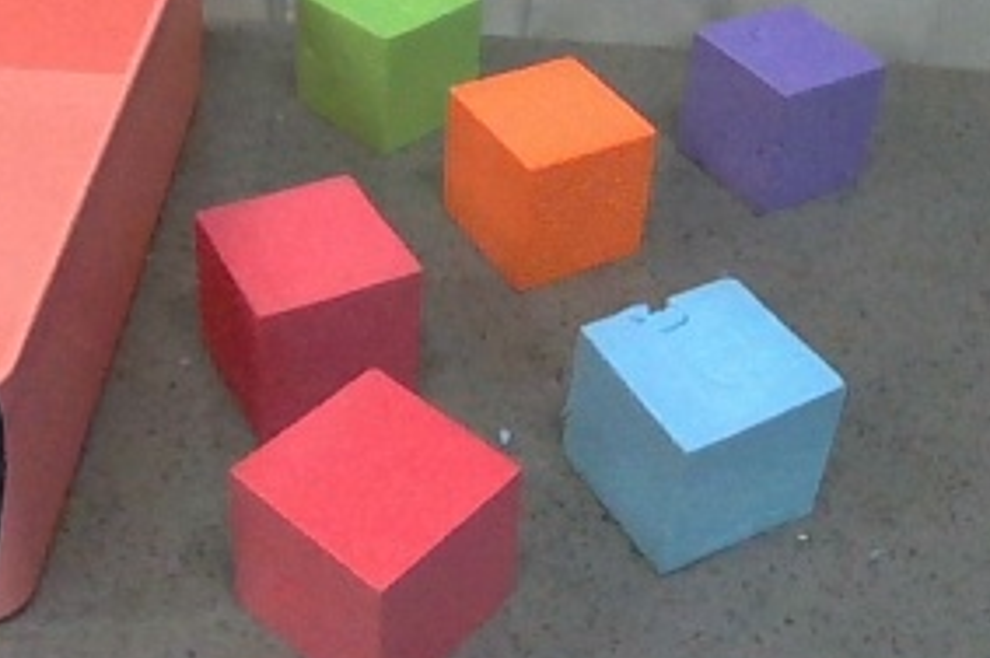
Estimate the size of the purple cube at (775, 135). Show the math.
Actual size ~ 9.4 cm
Edges: (764, 212), (795, 8)
Apparent size = sqrt((795 - 764)**2 + (212 - 8)**2) = 206 px
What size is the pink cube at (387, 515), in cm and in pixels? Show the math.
Actual size ~ 8.1 cm
Edges: (274, 630), (469, 434)
Apparent size = sqrt((469 - 274)**2 + (630 - 434)**2) = 276 px
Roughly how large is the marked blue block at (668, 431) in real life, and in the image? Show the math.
Actual size ~ 8.9 cm
Edges: (577, 470), (826, 365)
Apparent size = sqrt((826 - 577)**2 + (470 - 365)**2) = 270 px
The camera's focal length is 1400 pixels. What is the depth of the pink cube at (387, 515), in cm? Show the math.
Depth = focal length * actual size / apparent size = 1400 * 8.1 / 276 = 41.1 cm
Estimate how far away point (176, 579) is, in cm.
42.7
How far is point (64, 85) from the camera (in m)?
0.660
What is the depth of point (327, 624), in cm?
38.7
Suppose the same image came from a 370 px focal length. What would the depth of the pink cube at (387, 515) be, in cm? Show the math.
Depth = focal length * actual size / apparent size = 370 * 8.1 / 276 = 10.9 cm
